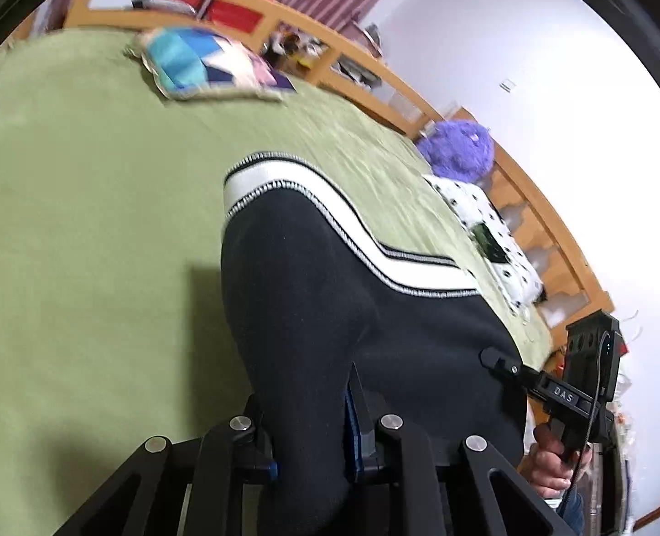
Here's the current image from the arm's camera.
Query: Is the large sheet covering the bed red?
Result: No, it's green
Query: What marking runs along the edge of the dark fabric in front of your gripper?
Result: A wide white stripe
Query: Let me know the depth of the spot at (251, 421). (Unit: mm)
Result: 73
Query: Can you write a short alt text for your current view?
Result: A black gripper holds dark fabric with a white stripe above a green-covered bed with a wooden headboard.
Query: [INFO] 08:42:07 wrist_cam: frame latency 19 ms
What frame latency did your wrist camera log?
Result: The wrist camera logged a frame latency of 19 ms.
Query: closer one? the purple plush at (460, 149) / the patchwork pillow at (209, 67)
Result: patchwork pillow
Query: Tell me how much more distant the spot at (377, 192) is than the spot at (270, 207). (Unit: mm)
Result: 473
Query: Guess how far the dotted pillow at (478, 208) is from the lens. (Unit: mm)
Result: 1093
